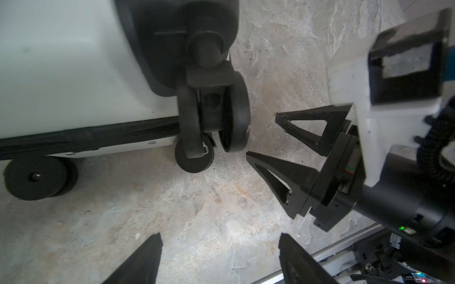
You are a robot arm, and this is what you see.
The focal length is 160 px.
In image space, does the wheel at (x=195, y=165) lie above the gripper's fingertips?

yes

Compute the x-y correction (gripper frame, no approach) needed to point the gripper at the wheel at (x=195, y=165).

left: 3.8 centimetres; down: 4.8 centimetres

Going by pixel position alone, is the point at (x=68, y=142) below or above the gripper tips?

above

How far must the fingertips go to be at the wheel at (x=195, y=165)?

17.0 centimetres

